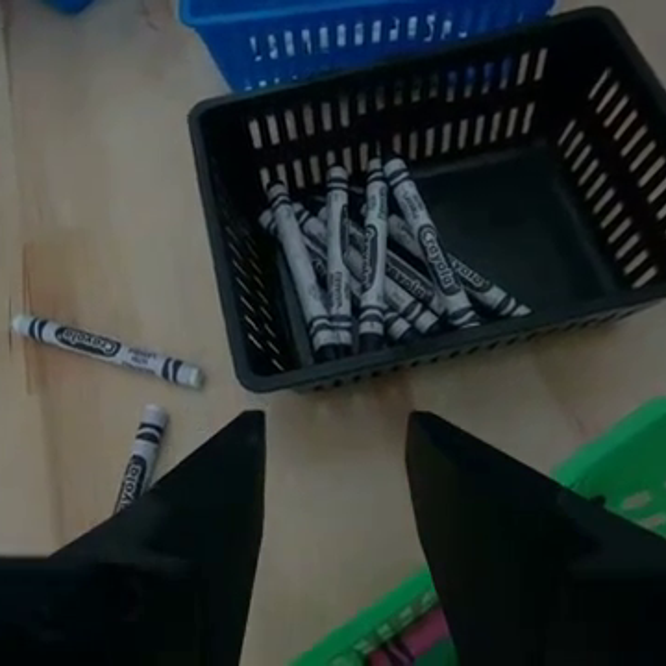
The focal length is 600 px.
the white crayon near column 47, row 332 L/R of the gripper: left
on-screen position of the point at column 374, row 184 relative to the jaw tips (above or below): above
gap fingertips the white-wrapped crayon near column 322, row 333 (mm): 98
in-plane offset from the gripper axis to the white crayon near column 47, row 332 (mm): left by 107, down by 24
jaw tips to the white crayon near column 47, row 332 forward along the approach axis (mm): 129
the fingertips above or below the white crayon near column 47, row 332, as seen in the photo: below
